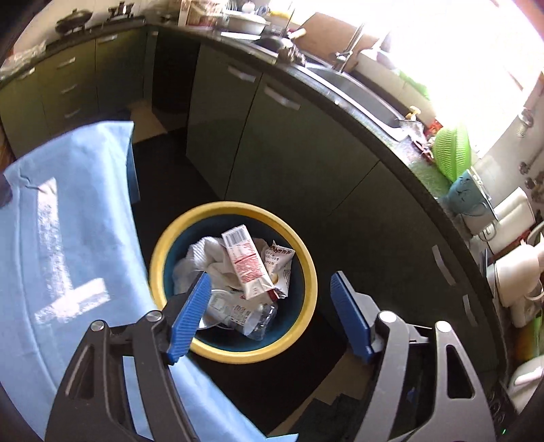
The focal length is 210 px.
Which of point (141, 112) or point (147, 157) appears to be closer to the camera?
point (147, 157)

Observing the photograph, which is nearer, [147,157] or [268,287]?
[268,287]

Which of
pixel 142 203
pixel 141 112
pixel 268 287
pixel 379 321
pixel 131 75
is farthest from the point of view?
pixel 141 112

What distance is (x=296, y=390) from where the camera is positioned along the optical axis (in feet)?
2.272

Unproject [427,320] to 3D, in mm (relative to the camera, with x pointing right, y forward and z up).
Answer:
(488, 457, -302)

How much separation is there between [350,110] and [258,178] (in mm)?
421

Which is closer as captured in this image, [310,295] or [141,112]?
[310,295]

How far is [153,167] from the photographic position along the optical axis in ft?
3.493

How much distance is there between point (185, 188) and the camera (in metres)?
1.045

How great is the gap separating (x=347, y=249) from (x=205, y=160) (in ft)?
2.571

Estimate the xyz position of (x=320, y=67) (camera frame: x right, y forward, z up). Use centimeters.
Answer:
(19.1, 62.3, 59.2)

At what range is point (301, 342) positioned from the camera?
826 mm

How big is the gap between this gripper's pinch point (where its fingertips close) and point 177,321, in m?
0.071

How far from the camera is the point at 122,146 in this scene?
0.280 m

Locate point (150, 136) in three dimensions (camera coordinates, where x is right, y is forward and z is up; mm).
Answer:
(-828, 1194, 595)

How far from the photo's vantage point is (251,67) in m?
0.506

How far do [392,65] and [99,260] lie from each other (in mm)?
1123

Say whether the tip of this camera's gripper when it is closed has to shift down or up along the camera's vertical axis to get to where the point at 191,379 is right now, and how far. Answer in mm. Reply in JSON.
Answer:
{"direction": "down", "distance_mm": 111}

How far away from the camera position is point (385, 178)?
0.408 meters

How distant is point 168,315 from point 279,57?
0.687 m

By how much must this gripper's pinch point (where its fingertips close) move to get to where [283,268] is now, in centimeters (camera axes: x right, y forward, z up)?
(2.1, 19.0, -3.6)

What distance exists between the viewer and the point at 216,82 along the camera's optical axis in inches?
25.26

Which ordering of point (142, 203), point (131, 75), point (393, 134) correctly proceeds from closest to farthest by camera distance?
point (393, 134), point (142, 203), point (131, 75)

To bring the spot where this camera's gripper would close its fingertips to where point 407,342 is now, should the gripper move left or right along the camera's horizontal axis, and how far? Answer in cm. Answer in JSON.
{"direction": "right", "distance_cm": 4.9}

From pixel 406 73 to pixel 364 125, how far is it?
623 millimetres

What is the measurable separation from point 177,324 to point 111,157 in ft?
0.976

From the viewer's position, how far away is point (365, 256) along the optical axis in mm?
552
